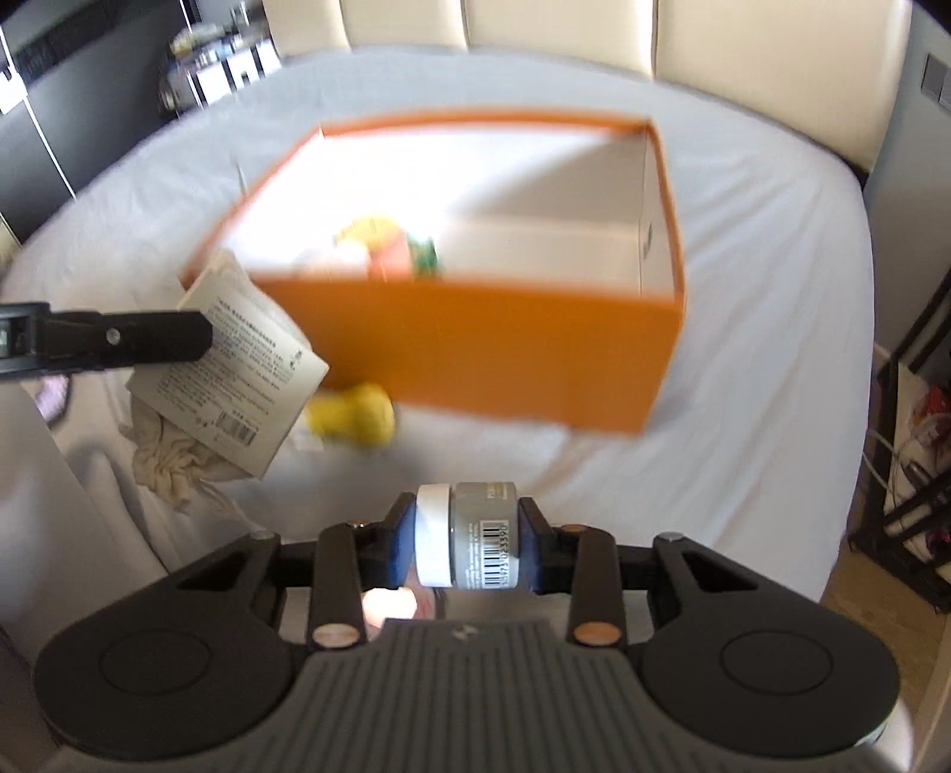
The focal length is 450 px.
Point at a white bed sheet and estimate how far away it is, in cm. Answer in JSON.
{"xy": [744, 462], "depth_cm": 24.5}
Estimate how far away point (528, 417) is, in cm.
27.5
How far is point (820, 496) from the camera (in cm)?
22.3
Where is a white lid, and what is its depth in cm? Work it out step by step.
Location: (434, 570)
Opposite edges: (431, 484), (434, 587)
Size in pixels = √((434 - 431)² + (587 - 484)²) = 103 px
True size ≈ 3.0 cm
Distance from the camera = focal length × true size / size in pixels = 450 × 3.0 / 103 = 13.1 cm
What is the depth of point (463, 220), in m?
0.403
